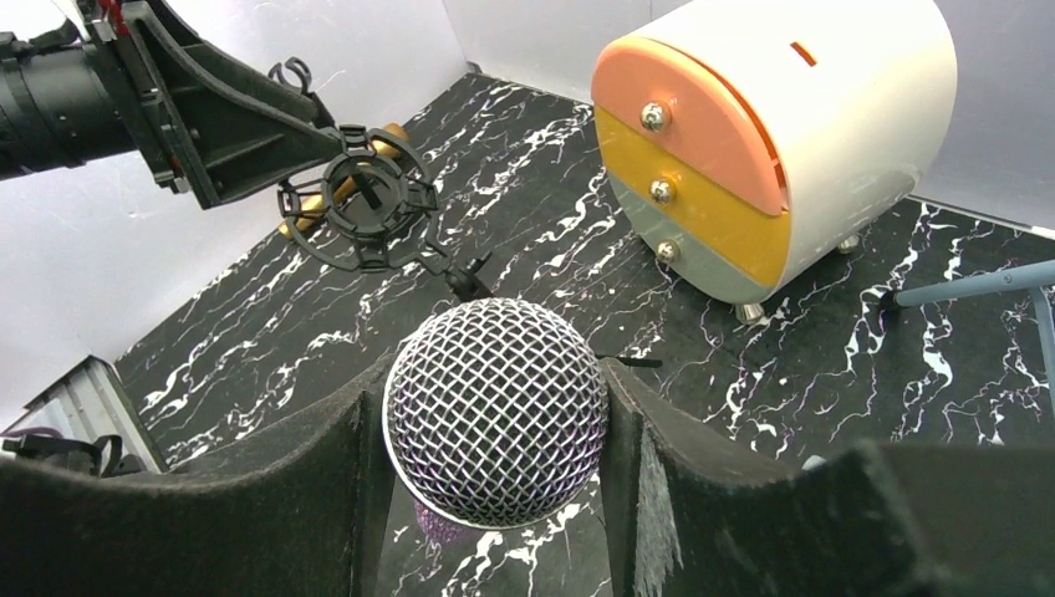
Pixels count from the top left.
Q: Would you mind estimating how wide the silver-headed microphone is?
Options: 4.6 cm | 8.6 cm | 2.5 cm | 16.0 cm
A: 4.6 cm
